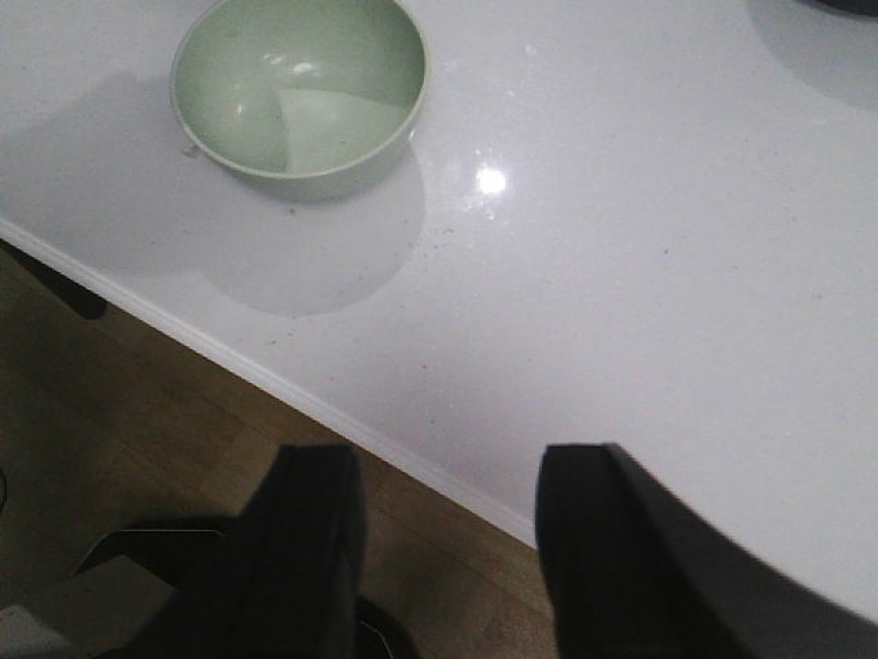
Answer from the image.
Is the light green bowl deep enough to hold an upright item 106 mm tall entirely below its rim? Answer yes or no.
No

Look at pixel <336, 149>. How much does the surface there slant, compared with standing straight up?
Approx. 88 degrees

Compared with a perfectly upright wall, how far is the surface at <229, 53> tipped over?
Approx. 22 degrees

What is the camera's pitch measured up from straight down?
Approx. 21 degrees

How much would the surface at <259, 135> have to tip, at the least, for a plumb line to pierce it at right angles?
Approx. 32 degrees

